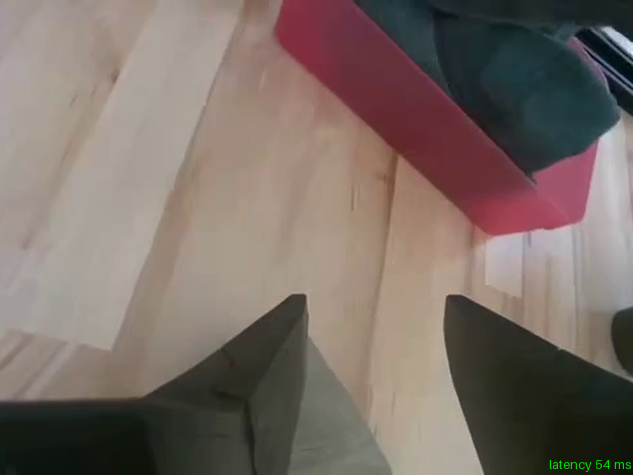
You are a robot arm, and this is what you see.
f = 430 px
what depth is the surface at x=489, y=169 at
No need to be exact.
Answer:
28 cm
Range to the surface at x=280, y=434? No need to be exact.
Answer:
8 cm
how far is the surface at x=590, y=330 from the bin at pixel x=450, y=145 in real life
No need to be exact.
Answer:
23 cm
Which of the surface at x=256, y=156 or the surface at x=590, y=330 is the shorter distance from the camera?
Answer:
the surface at x=256, y=156
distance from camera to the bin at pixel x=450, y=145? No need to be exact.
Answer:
28 cm
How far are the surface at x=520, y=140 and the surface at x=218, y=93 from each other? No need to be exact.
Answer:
19 cm
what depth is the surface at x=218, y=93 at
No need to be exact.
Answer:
27 cm
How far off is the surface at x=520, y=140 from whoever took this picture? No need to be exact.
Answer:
26 cm
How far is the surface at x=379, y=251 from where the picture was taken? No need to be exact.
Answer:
29 cm
